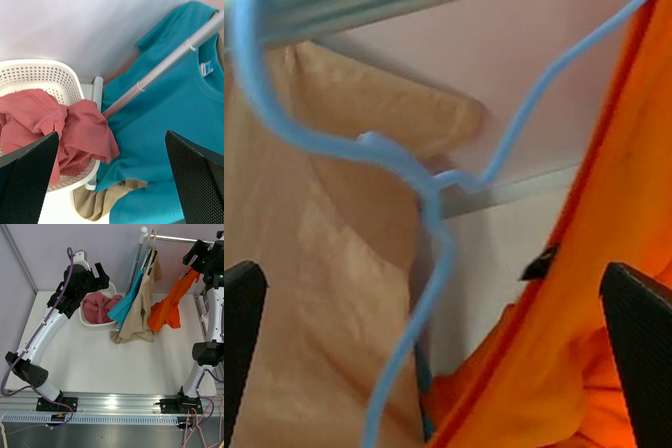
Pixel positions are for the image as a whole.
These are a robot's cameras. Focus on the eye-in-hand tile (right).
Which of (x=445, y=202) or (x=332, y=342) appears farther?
(x=445, y=202)

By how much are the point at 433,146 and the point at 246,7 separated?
41.0 cm

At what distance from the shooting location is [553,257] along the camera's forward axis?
22.8 cm

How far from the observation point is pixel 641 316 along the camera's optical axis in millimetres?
123

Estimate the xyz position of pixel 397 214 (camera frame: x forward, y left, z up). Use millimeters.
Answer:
(455, 38, 8)

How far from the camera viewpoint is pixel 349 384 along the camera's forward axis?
397mm

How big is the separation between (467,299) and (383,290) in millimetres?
188

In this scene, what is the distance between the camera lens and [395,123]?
441mm

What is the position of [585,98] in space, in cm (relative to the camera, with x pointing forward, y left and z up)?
(50.8, -11.5, 10.5)

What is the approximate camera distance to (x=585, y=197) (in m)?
0.228

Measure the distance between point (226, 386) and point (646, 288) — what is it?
8.7 centimetres

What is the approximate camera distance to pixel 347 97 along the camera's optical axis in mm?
394

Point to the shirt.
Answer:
[557, 360]

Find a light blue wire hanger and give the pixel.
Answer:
[438,291]

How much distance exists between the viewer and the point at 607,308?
0.487 feet

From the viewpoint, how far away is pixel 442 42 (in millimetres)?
425

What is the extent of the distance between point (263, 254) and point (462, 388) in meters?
0.274

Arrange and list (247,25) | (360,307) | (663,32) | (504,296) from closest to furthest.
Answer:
(247,25) < (663,32) < (360,307) < (504,296)

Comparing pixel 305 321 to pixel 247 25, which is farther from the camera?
pixel 305 321
